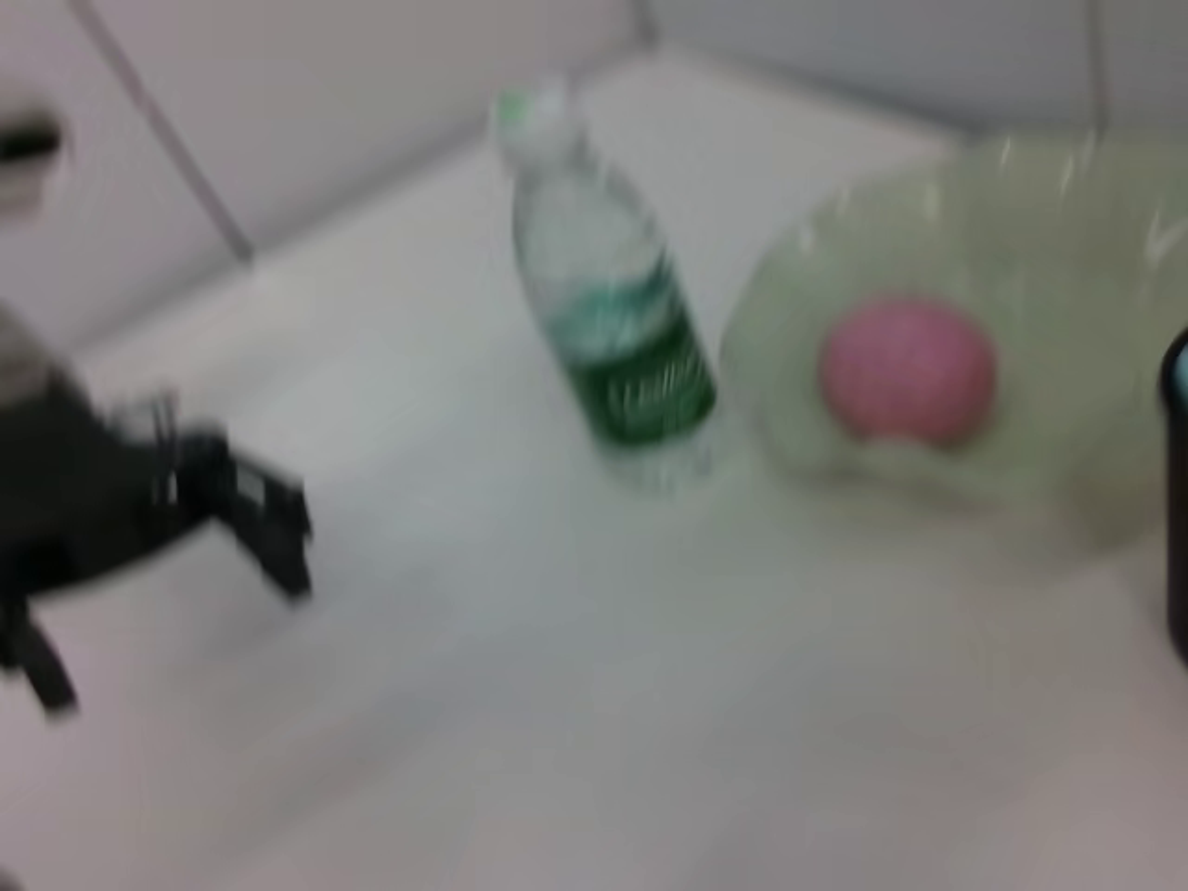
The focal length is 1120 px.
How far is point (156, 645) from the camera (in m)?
0.51
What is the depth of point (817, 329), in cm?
47.3
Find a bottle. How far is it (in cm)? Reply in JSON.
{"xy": [613, 316], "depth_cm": 42.0}
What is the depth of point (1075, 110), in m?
0.56
